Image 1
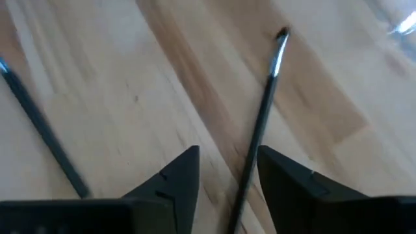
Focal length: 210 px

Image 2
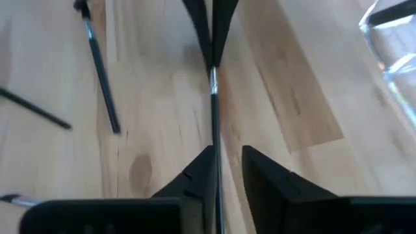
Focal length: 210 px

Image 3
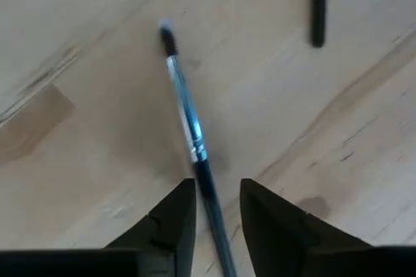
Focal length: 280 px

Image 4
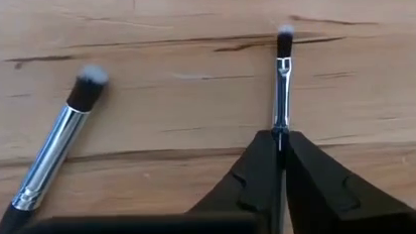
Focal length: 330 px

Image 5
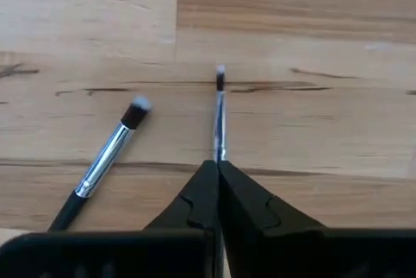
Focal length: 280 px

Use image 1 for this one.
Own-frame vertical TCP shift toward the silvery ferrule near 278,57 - up
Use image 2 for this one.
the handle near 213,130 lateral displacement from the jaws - 1 centimeter to the left
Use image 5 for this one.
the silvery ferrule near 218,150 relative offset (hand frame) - 0 centimeters to the left, then 0 centimeters up, then 1 centimeter forward
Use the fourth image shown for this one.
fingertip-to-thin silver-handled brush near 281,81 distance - 2 centimeters
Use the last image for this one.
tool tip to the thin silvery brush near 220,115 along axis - 1 centimeter
